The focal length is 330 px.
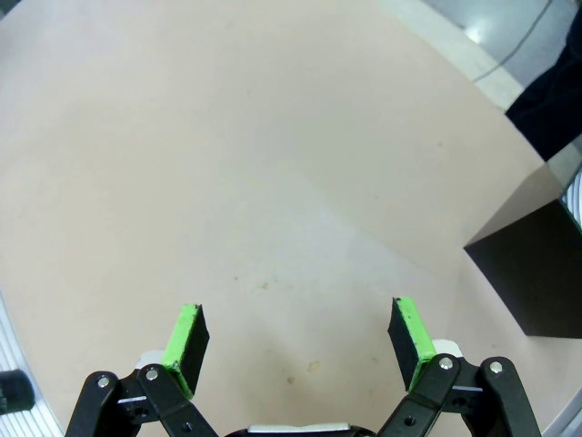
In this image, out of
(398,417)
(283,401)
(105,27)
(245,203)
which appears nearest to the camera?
(398,417)

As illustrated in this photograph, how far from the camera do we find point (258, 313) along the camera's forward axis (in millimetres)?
272

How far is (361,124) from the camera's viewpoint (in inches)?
11.93

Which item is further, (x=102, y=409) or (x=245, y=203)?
(x=245, y=203)

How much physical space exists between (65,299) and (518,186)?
486 millimetres

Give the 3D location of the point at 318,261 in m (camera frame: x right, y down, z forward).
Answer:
(0.023, 0.031, 0.278)

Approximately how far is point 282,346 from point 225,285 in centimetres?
7.2

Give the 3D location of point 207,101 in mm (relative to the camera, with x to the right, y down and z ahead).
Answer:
(-88, -131, 325)

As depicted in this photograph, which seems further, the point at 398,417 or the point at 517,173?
the point at 517,173

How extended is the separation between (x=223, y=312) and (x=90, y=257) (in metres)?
0.157

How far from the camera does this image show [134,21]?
377 millimetres

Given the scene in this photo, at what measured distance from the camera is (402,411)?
0.224 feet

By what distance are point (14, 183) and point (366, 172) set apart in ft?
1.476

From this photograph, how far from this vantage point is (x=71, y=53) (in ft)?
1.246

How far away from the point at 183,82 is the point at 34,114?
10.13 inches

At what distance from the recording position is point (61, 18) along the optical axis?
416mm

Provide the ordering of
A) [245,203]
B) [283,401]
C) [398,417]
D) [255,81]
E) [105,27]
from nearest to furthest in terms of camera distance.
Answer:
[398,417]
[283,401]
[245,203]
[255,81]
[105,27]

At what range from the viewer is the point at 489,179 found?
0.279 meters

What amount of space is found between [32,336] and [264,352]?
28.2 cm

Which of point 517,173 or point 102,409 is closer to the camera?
point 102,409

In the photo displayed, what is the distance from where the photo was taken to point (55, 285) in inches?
11.63

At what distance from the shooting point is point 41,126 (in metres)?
0.351

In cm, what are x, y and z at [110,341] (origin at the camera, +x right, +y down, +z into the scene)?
(-17.7, 11.4, 27.7)
